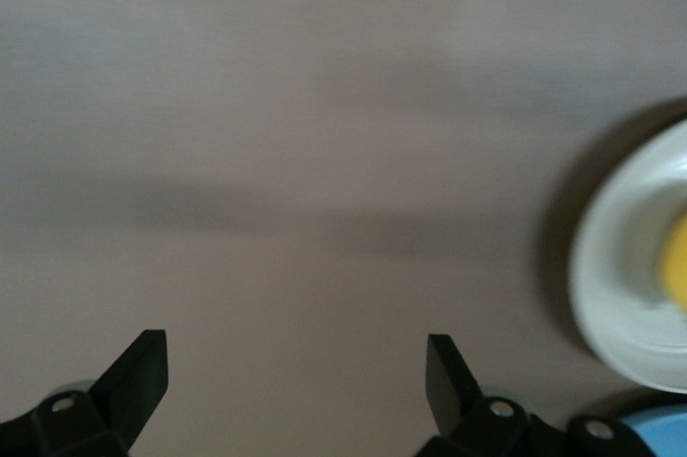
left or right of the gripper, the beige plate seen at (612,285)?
right
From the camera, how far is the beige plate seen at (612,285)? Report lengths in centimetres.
28.6 centimetres
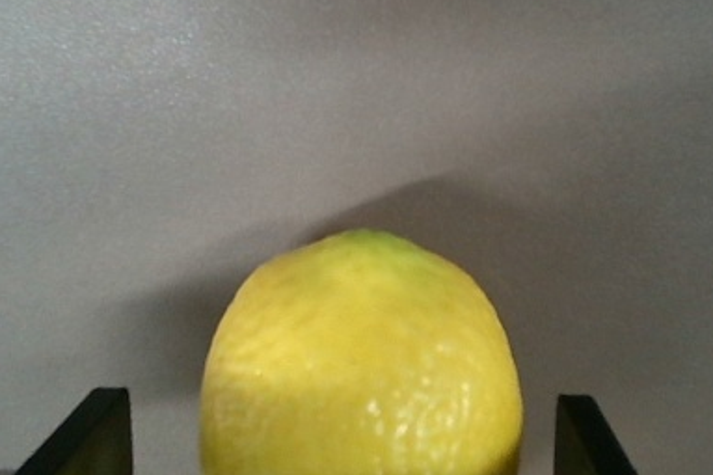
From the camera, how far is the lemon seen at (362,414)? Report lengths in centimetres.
11.3 centimetres
